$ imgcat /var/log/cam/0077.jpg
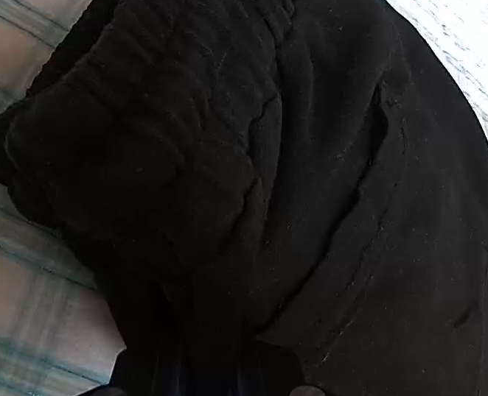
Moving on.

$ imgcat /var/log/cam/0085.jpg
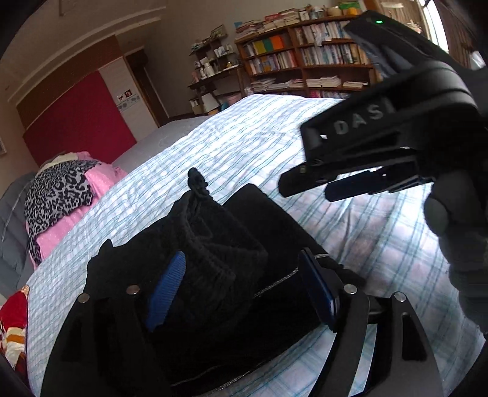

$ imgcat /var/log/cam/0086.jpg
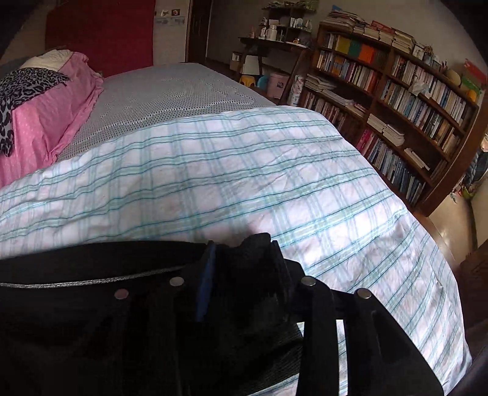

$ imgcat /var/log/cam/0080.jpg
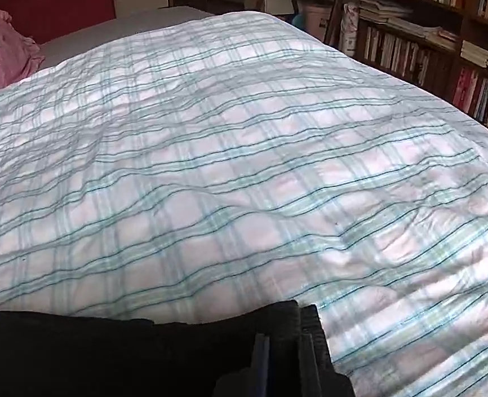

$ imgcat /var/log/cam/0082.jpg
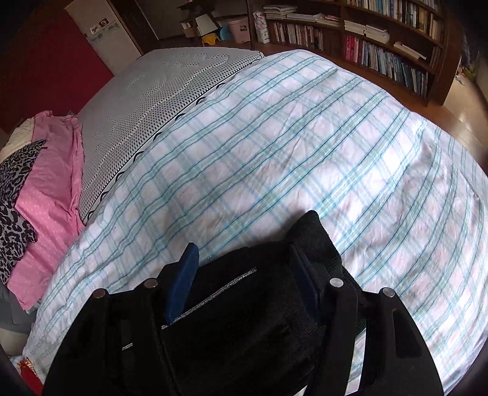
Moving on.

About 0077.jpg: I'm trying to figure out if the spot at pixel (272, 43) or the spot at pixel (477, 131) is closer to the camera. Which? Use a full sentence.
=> Looking at the spot at pixel (272, 43) and the spot at pixel (477, 131), the camera sits closer to the spot at pixel (272, 43).
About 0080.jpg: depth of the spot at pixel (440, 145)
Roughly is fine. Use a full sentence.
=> In camera coordinates, the spot at pixel (440, 145) has a depth of 24 cm.
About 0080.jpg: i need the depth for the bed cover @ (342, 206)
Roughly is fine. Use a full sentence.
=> Seen from the camera, the bed cover @ (342, 206) lies at a depth of 20 cm.
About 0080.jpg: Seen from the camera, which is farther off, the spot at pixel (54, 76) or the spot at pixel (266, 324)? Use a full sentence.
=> Of the two, the spot at pixel (54, 76) and the spot at pixel (266, 324), the farther is the spot at pixel (54, 76).
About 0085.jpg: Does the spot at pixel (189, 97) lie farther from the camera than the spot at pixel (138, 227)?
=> yep
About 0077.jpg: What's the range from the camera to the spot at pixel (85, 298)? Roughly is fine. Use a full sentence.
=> Measured from the camera, the spot at pixel (85, 298) is 12 cm away.
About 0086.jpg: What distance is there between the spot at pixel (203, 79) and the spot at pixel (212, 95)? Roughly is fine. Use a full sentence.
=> Going straight from the spot at pixel (203, 79) to the spot at pixel (212, 95) covers 40 cm.
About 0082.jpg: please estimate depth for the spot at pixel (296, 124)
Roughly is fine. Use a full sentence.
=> The picture puts the spot at pixel (296, 124) at a depth of 15 cm.
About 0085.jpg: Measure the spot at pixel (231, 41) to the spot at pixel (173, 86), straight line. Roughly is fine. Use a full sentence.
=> The spot at pixel (231, 41) and the spot at pixel (173, 86) sit about 229 cm from each other.
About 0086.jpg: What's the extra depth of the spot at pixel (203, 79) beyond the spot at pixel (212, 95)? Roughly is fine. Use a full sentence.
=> The spot at pixel (203, 79) is more remote from the camera than the spot at pixel (212, 95) by 24 cm.
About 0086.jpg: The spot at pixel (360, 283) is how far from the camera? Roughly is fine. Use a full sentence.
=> The picture puts the spot at pixel (360, 283) at a depth of 11 cm.
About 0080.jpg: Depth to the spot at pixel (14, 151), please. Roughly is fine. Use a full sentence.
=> The spot at pixel (14, 151) has a depth from the camera of 33 cm.
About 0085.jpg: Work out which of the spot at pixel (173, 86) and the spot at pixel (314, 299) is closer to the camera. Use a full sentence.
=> Weighing the spot at pixel (173, 86) against the spot at pixel (314, 299) for camera distance, the nearer is the spot at pixel (314, 299).
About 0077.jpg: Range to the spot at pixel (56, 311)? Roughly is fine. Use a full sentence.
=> From where the picture was taken, the spot at pixel (56, 311) is about 11 cm away.
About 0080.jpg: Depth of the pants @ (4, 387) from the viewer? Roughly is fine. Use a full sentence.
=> The range from the camera to the pants @ (4, 387) is 11 cm.
